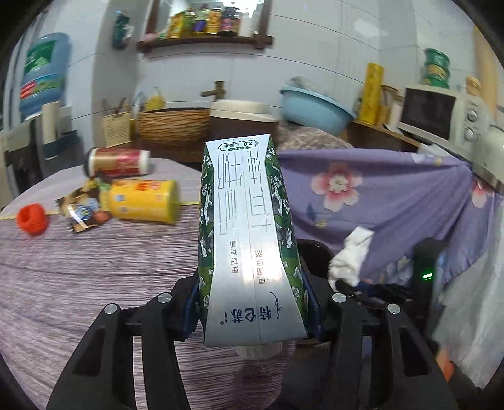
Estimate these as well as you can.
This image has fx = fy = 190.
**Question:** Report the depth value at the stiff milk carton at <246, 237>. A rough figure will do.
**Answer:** The stiff milk carton at <246, 237> has a depth from the camera of 10 cm.

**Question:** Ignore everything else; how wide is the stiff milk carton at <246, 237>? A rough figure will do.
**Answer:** To fit around the stiff milk carton at <246, 237>, the fingers should spread 5 cm.

